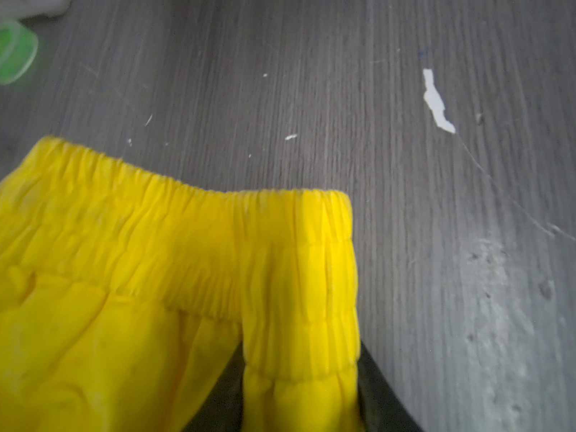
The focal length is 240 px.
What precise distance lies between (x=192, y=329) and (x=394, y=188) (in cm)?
11.0

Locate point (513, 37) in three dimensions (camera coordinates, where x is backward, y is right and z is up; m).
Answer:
(-0.107, 0.107, 0.079)

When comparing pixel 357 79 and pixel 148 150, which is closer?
pixel 357 79

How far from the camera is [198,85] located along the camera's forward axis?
0.152 m

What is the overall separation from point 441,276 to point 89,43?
27.8cm

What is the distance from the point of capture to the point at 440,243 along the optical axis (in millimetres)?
100

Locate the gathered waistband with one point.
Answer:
[296, 284]

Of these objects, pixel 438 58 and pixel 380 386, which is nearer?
pixel 380 386

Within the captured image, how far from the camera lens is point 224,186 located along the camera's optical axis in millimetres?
131

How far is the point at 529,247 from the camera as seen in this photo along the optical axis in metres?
0.092

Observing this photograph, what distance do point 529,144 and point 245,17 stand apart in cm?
16.9

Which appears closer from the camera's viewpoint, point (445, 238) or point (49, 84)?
point (445, 238)

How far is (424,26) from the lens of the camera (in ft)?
0.395

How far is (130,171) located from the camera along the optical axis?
0.113 m

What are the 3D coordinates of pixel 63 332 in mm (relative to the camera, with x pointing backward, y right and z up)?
(-106, -93, -45)

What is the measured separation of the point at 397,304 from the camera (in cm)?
10.0

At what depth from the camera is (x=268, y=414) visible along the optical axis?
66 mm

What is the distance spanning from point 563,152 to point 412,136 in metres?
0.058

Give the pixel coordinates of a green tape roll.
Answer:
(6, 52)
